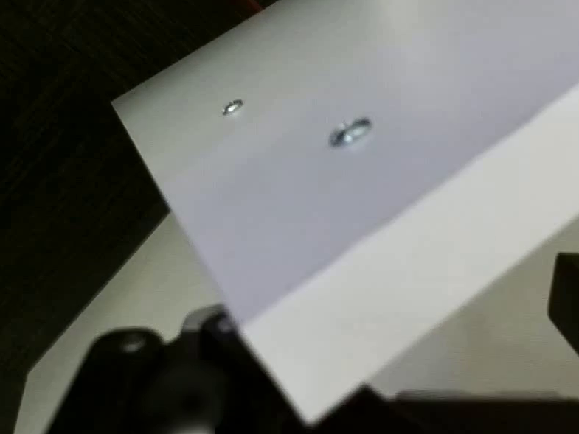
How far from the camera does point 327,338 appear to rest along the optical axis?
8.9 cm

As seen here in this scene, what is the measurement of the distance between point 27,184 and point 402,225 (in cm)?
92.7

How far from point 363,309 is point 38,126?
2.998ft

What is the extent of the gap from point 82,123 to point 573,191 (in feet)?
3.01

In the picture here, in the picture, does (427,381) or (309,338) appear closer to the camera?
(309,338)

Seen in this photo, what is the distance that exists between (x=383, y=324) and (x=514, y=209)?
3.1 centimetres

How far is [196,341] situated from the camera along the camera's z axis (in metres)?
0.12

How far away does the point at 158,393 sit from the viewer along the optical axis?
10.8cm

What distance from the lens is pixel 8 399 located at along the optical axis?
3.231 feet

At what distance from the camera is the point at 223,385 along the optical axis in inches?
4.33

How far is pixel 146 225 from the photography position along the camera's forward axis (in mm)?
988

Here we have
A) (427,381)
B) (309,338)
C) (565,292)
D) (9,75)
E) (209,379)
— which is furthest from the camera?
(9,75)

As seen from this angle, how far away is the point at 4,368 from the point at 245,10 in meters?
0.75

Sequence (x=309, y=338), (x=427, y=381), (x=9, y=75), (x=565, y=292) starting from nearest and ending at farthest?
(x=309, y=338), (x=565, y=292), (x=427, y=381), (x=9, y=75)

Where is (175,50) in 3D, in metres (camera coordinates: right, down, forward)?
(-0.195, -0.285, 0.931)

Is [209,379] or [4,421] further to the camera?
[4,421]

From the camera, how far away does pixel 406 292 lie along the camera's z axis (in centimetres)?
9.1

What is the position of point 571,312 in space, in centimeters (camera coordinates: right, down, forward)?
(7.8, 2.6, 14.7)

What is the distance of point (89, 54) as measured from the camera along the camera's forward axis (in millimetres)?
887

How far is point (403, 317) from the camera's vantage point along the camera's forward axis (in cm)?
9.0

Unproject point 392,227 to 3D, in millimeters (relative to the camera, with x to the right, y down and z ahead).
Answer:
(18, 2, 92)

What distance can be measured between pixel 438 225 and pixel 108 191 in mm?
924

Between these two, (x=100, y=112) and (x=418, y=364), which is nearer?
(x=418, y=364)
